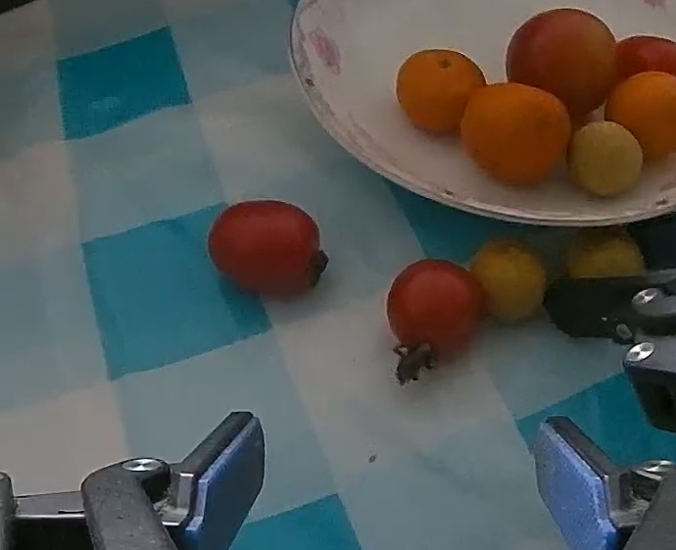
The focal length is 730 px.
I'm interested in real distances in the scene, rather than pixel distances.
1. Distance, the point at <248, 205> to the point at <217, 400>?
~6.2 cm
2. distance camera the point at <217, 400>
~22.0 cm
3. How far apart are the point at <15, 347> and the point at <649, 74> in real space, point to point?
~24.0 cm
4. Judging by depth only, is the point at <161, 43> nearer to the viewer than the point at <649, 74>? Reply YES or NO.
NO
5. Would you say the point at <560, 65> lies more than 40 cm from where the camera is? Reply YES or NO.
NO
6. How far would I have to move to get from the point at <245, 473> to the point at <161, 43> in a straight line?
~24.3 cm
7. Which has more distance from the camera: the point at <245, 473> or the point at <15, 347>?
The point at <15, 347>
